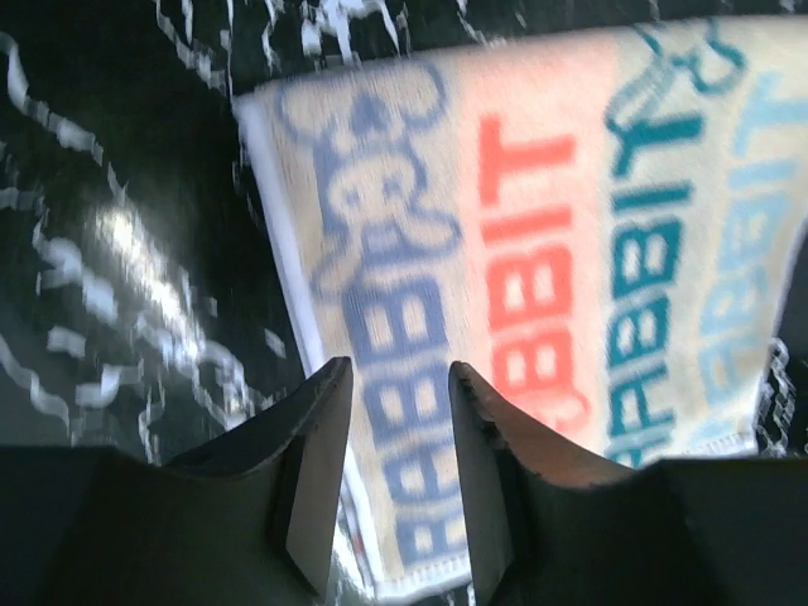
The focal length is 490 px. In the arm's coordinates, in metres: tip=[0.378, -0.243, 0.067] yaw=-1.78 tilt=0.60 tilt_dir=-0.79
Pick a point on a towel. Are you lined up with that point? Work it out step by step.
Towel: pixel (562, 213)
Going straight down, the gripper lands at: (358, 315)
Error right in the picture ≈ 0.085 m
Error up in the picture ≈ 0.036 m
Picture right, in the arm's axes = (cos(yaw), sin(yaw)) = (cos(-1.78), sin(-1.78)) = (-0.208, -0.978)
Picture up, in the arm's axes = (-sin(yaw), cos(yaw)) = (0.978, -0.208)
Move = error right · picture right + error up · picture up = 0.085 · (-0.208, -0.978) + 0.036 · (0.978, -0.208) = (0.018, -0.091) m
Target = tip + move = (0.378, -0.243) + (0.018, -0.091) = (0.396, -0.334) m
Distance to move = √(0.018² + (-0.091)²) = 0.093 m
Lined up (within 0.02 m)? 0.093 ≥ 0.02, so no
